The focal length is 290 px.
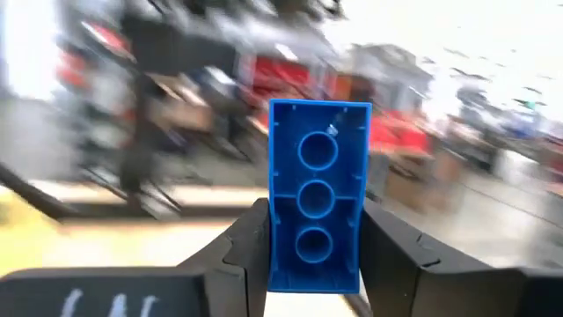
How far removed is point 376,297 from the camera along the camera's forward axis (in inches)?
3.14

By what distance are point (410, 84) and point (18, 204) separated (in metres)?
4.186

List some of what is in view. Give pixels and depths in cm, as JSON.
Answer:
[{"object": "blue brick", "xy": [318, 207], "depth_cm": 9.4}]

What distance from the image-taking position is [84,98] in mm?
2552

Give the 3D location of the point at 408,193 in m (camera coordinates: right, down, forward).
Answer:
(1.539, 0.411, 3.449)

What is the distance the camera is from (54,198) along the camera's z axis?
1.843 ft

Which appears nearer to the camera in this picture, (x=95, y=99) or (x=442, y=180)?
(x=95, y=99)

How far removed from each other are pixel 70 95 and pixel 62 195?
8.171 feet

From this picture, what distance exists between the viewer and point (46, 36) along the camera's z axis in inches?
115.37

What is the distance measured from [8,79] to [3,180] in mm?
3531

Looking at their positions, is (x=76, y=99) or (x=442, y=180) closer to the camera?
(x=76, y=99)

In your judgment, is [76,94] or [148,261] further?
[76,94]

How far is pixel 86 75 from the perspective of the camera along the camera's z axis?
8.355 ft

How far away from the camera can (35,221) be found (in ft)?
1.734

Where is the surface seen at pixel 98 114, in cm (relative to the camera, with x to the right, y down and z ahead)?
(-167.9, -41.4, 255.8)

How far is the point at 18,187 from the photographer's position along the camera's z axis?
1.681 ft

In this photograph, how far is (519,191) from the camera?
4.103 metres

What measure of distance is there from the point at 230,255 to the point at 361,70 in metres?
4.114
